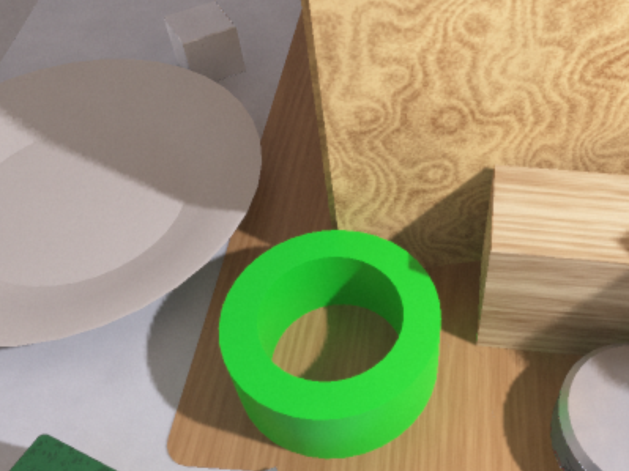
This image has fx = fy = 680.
the point at x=71, y=215 camera range: 486 millimeters.
camera proximity the block at x=604, y=262 vs the point at x=303, y=366: The block at x=604, y=262.
sensor-to-point at x=623, y=391 distance: 325 millimeters.
depth of the point at x=521, y=122: 338 millimeters.
line length the point at x=410, y=175 to the block at x=604, y=262: 111 millimeters.
